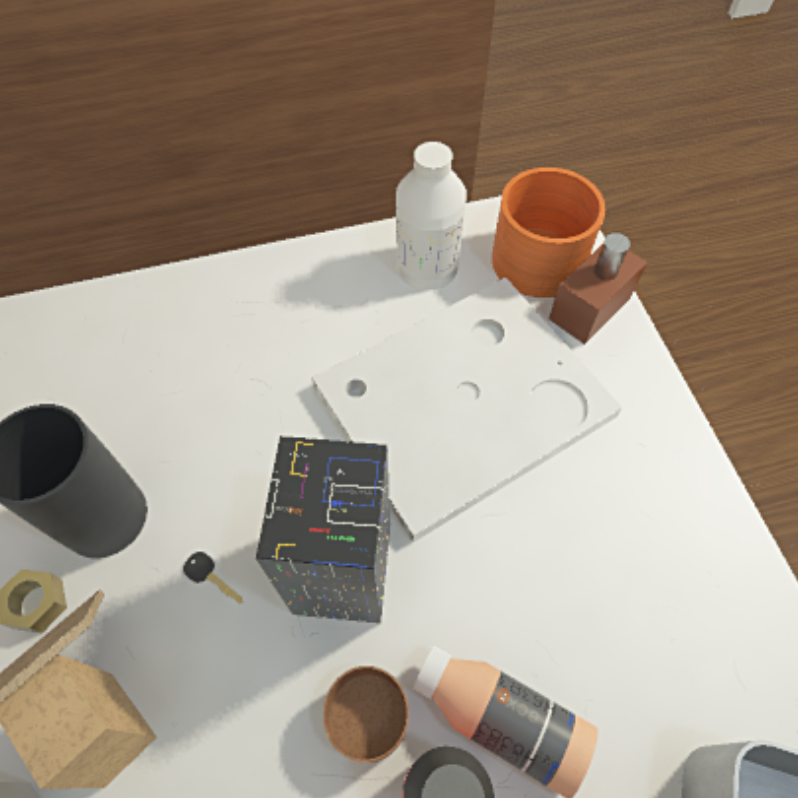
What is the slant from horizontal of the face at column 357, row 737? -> About 0°
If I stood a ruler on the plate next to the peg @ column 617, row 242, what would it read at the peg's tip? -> About 0.037 metres
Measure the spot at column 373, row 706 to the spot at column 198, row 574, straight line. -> About 0.159 metres
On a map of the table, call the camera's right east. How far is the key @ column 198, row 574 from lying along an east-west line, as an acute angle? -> About 37°
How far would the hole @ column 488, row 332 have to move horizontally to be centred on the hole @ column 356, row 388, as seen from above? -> About 0.128 metres
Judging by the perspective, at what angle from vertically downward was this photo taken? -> About 28°
